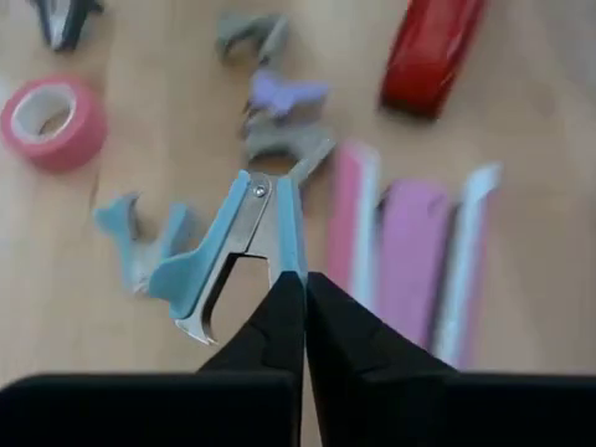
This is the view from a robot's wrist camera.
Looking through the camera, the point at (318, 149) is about 23.4 cm away.
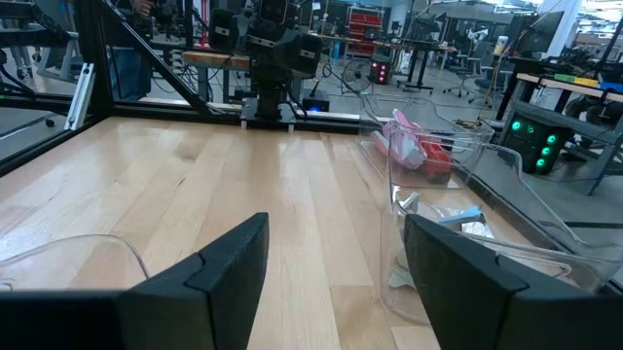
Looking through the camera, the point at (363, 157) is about 63.1 cm away.
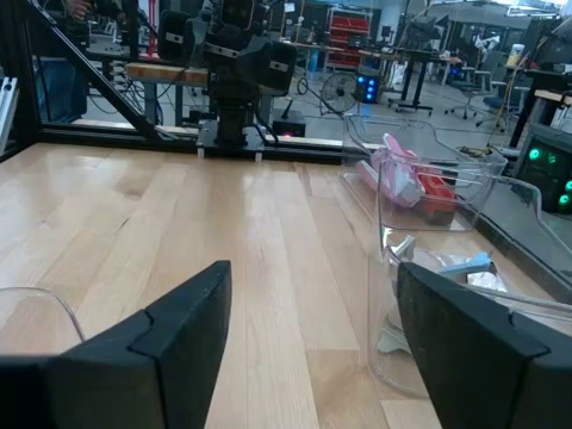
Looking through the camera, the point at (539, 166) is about 317.5 cm away.
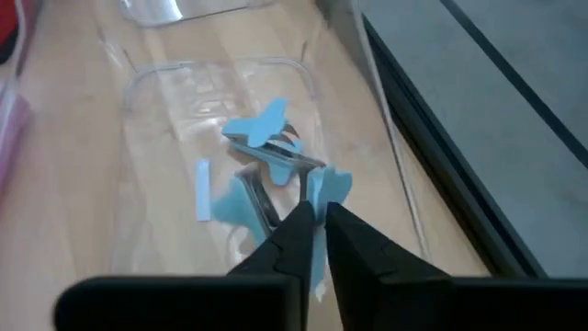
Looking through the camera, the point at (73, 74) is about 22.7 cm away.
